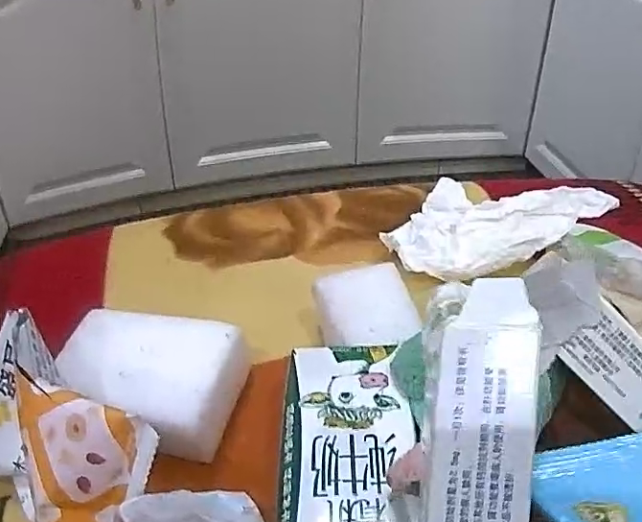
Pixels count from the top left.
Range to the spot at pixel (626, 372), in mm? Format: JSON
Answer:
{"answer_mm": 187}
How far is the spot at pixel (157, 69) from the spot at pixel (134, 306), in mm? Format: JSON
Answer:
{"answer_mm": 1052}
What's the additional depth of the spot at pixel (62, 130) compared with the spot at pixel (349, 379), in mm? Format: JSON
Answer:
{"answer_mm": 1038}
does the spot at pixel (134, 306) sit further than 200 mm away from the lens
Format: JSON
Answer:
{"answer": true}
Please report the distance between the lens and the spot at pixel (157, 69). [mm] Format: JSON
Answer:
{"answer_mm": 1237}
